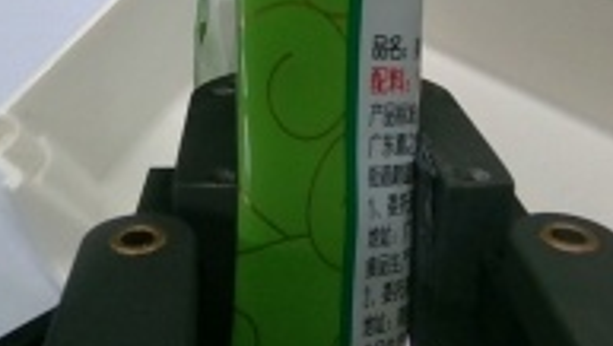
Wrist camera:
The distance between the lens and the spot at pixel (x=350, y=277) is 8.1 centimeters.
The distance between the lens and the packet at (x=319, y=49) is 7.4 centimeters.
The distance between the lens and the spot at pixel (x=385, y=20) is 7.5 centimeters.
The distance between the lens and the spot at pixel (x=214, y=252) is 8.1 centimeters.
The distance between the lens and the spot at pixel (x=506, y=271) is 7.6 centimeters.
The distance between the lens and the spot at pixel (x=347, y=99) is 7.6 centimeters.
